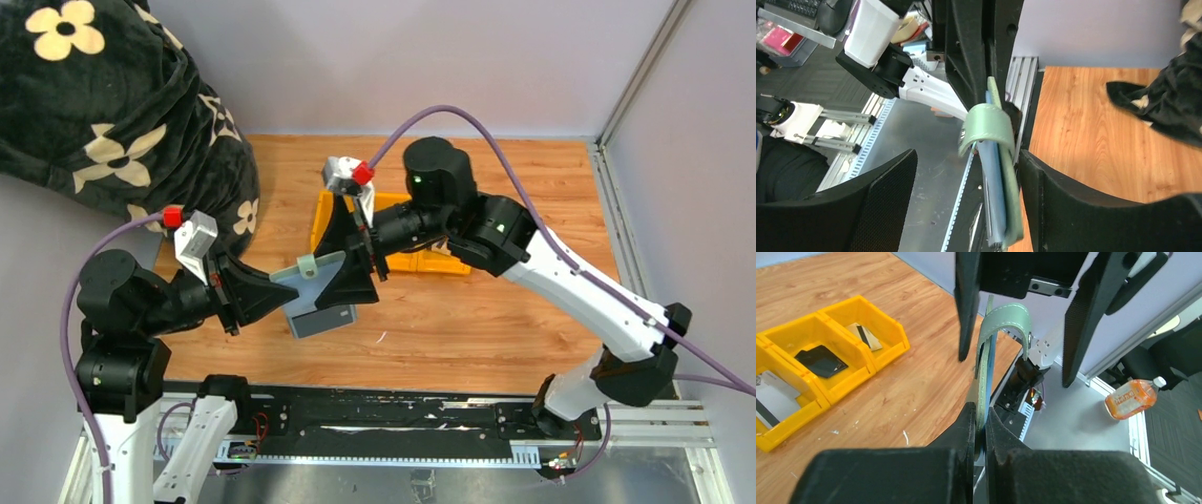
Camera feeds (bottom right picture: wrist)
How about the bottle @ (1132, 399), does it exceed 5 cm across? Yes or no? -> yes
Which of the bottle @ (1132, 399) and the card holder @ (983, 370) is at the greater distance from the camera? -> bottle
